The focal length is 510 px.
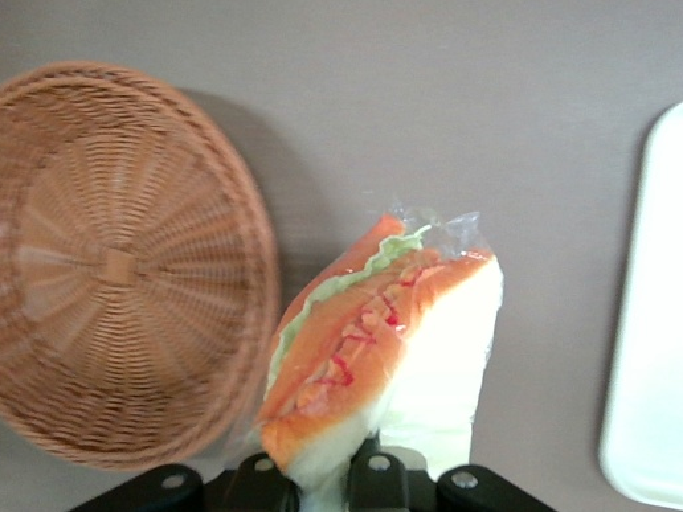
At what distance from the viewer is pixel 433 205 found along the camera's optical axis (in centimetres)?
35.5

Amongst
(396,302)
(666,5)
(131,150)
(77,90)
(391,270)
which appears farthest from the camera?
(131,150)

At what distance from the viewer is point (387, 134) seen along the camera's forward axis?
1.177 ft

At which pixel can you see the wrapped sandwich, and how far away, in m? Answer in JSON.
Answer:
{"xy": [379, 347], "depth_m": 0.136}

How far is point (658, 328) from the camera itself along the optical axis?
0.32 m

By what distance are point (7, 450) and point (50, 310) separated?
16.0 centimetres

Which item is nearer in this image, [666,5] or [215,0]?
[666,5]

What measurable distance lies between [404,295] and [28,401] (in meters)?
0.39

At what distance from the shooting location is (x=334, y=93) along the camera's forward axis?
366mm

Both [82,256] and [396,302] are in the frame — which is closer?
[396,302]

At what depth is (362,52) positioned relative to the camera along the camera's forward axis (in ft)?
1.17

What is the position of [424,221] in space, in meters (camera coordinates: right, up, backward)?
(0.034, 0.014, -0.208)

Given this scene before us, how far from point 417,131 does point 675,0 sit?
175 mm

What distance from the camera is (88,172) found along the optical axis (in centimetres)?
41.2

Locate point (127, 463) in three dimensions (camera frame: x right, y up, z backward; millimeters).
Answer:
(-157, -153, -387)

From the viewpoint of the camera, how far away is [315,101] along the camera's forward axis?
370 millimetres

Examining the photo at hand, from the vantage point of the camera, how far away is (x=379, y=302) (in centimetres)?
15.1

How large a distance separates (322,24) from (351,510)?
0.34m
